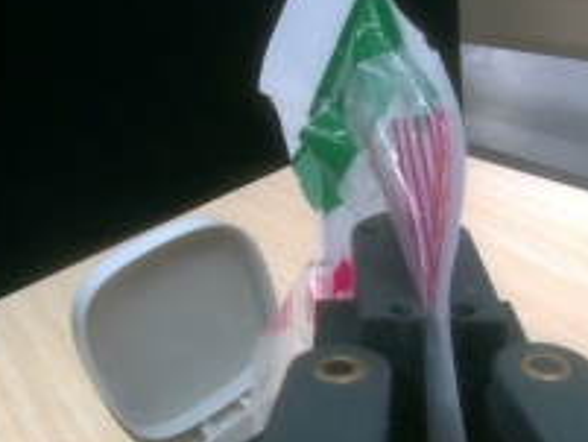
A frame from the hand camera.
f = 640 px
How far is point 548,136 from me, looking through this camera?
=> Point 548,136 sits about 206.7 centimeters away.
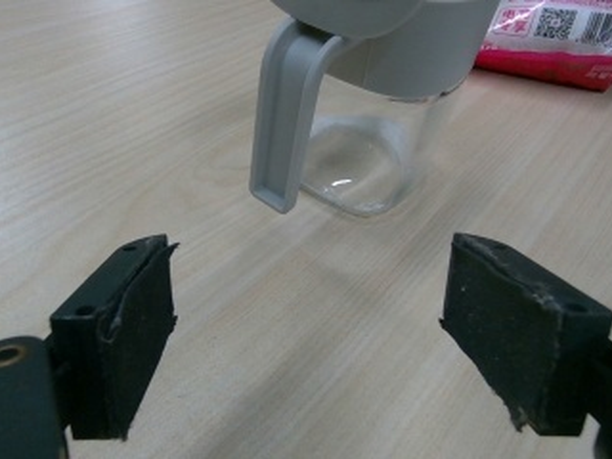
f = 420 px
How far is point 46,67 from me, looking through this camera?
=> Point 46,67 sits about 27.7 centimeters away.
